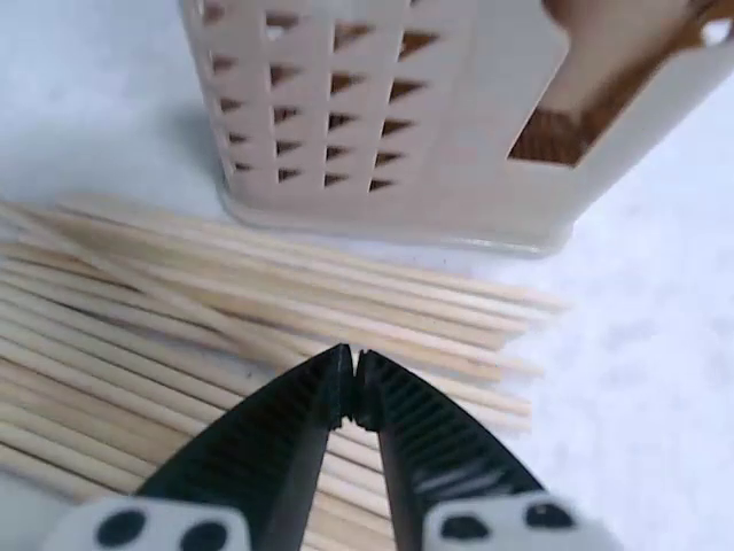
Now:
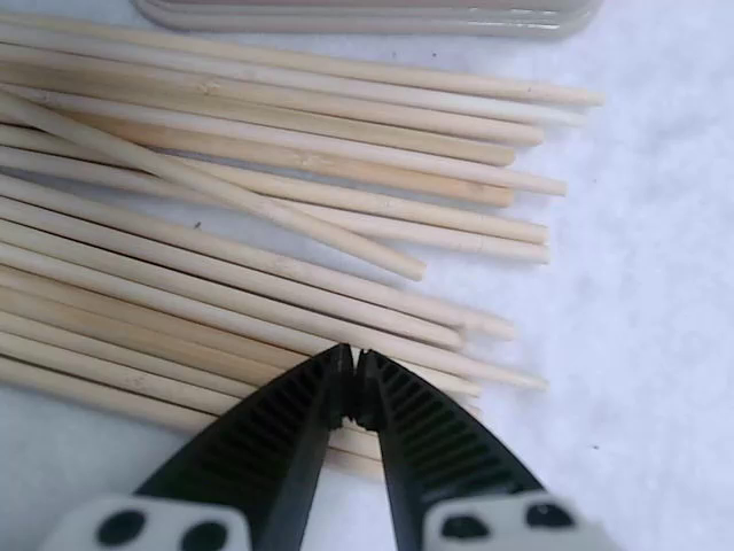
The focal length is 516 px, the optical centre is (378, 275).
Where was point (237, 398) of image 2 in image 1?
hidden
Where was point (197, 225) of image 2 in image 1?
[249, 375]
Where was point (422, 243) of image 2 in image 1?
hidden
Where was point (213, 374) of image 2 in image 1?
hidden
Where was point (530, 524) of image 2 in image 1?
on the gripper
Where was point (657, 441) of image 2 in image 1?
out of view
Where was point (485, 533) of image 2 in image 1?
on the gripper
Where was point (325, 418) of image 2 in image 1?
on the gripper
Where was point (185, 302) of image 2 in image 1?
hidden
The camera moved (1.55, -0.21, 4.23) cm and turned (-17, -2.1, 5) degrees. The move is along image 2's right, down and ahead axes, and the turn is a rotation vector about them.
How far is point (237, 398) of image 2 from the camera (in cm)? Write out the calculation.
In image 1: hidden, so can't triangulate
Estimated depth ≈ 15.1 cm
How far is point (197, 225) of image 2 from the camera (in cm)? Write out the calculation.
In image 1: (249, 375)
Lens distortion: small
Corrected for the turn = (249, 375) rotated by (17, 2.1, -5) degrees = (273, 230)
Disparity in x = 273 - 197 = 76 px
Pixels from centre = 273 - 378 = -105 px
Depth = (focal length * move right - pixels from centre * move ahead) / disparity = (516 * 1.55 - (-105) * 4.23) / 76 = (799.8 - (-444.15)) / 76 = 1243.95 / 76 = 16.4 cm
